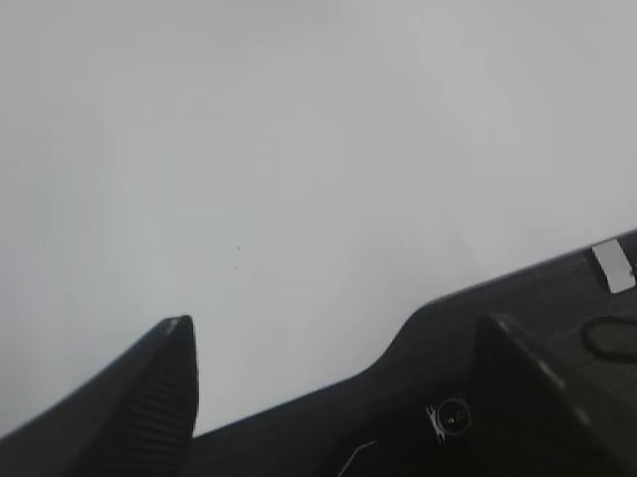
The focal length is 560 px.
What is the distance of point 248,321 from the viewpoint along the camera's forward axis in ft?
1.098

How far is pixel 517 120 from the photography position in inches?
15.53

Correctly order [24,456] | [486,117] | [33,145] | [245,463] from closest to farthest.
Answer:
[24,456] → [245,463] → [33,145] → [486,117]

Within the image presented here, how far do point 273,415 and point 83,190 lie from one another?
17.6 cm

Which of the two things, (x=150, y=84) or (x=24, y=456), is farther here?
(x=150, y=84)

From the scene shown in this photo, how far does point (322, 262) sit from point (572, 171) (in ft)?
0.609

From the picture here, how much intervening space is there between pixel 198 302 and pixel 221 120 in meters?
0.121

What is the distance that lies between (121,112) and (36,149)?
5.6 centimetres

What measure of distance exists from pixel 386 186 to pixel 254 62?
0.126m

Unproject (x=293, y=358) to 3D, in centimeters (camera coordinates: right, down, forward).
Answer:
(-1.4, 6.9, 33.1)

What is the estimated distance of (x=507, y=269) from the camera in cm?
36.1

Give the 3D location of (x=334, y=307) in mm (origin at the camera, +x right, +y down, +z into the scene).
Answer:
(9, 41, 342)

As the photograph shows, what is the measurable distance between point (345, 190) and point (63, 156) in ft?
0.580

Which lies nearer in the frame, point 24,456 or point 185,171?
point 24,456

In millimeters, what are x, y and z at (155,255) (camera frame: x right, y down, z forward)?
(-97, 10, 340)

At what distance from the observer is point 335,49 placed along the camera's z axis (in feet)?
1.300

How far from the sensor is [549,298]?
1.180 ft

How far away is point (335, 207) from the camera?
361mm

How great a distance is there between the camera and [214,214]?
1.152ft

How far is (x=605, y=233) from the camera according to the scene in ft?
1.234

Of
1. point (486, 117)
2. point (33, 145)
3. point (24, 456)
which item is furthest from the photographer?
point (486, 117)

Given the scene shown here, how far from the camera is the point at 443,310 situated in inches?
13.77
